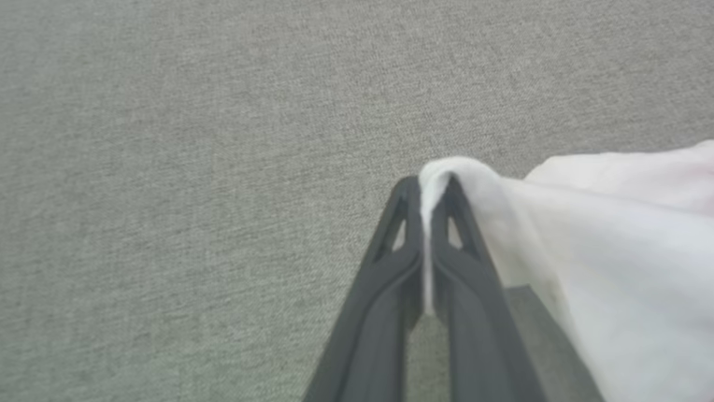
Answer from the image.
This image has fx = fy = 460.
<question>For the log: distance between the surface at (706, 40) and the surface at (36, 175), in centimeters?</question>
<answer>Around 28.2 cm, point to point.</answer>
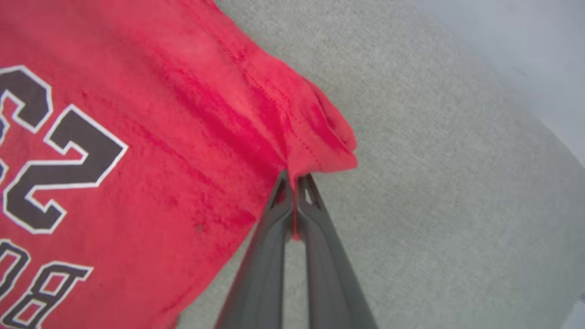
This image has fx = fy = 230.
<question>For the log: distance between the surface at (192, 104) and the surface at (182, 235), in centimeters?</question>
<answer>Around 8.5 cm, point to point.</answer>
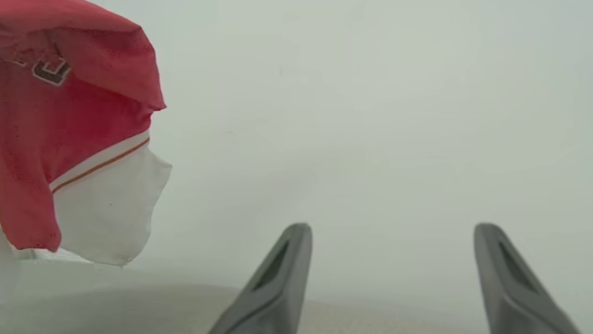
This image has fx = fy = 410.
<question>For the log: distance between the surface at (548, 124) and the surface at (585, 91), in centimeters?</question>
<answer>Around 5.4 cm, point to point.</answer>
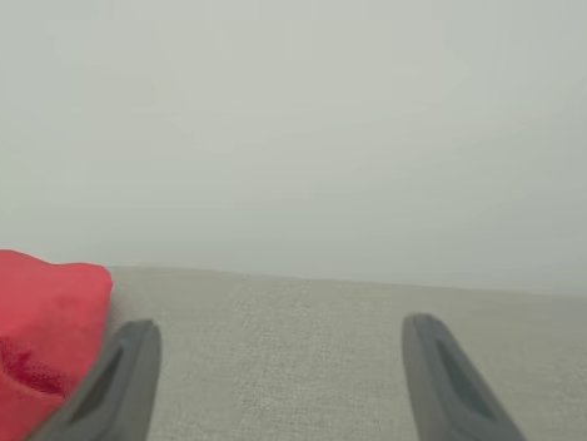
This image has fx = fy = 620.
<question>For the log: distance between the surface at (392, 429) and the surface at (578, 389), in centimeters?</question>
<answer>Around 12.1 cm, point to point.</answer>
